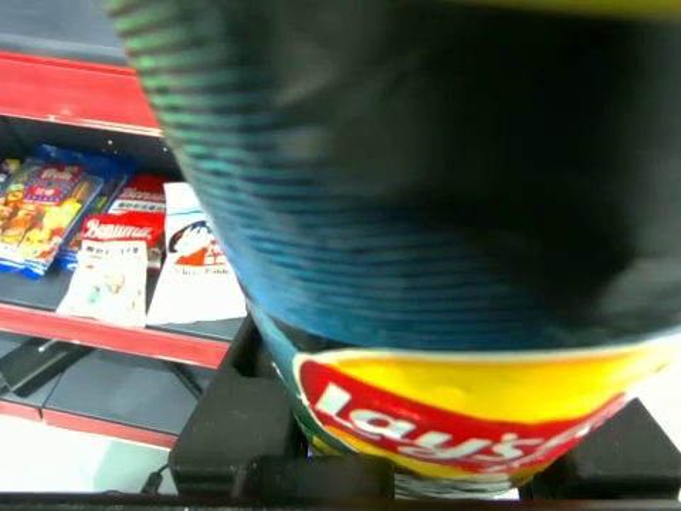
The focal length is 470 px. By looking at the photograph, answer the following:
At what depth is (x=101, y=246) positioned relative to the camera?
69.2 centimetres

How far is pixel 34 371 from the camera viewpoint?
39.38 inches

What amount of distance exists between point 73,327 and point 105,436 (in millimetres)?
469

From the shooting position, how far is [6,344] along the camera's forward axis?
3.422ft

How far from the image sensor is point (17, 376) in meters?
0.997

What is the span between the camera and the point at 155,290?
2.183 feet

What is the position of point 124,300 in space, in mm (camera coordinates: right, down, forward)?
(-302, 63, 660)

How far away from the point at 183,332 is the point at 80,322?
153 mm

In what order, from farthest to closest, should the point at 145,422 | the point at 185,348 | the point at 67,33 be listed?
1. the point at 145,422
2. the point at 185,348
3. the point at 67,33

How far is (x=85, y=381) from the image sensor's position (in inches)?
40.35

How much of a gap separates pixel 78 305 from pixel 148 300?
0.314ft

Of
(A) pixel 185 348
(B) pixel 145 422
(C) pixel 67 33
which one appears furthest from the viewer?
(B) pixel 145 422

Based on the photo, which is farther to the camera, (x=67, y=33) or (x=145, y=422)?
(x=145, y=422)

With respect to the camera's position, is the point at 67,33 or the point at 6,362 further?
the point at 6,362

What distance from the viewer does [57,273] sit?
0.694m

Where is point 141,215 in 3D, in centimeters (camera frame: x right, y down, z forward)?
(-30.4, -6.2, 72.2)

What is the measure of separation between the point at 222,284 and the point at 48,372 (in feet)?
2.030

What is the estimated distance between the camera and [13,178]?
0.771 m

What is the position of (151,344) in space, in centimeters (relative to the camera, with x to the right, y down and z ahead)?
(-26.2, 12.3, 65.2)

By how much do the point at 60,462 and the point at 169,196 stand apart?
0.680 meters

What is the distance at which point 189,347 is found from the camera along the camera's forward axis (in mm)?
639

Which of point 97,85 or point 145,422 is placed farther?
point 145,422

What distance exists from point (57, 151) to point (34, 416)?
603mm
